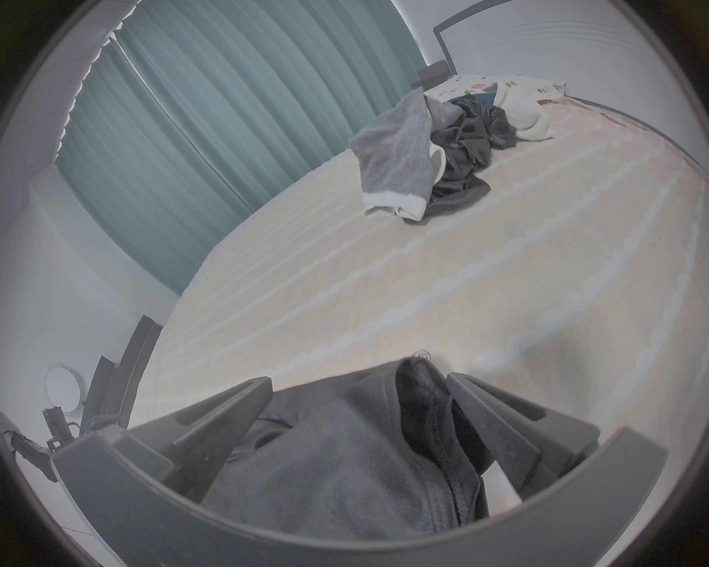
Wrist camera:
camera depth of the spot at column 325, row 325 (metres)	0.213
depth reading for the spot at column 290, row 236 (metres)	0.452
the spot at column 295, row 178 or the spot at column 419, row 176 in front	spot at column 419, row 176
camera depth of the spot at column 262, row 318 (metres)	0.289
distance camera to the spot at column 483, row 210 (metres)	0.197
